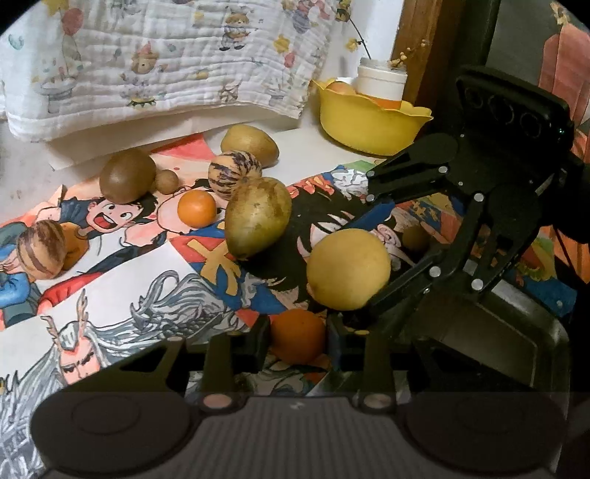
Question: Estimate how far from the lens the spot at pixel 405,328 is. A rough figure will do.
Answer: Approximately 19 cm

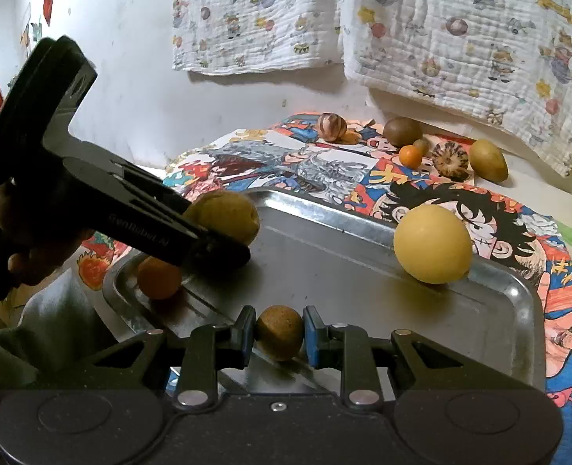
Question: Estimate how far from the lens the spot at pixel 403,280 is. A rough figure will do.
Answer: Approximately 21 cm

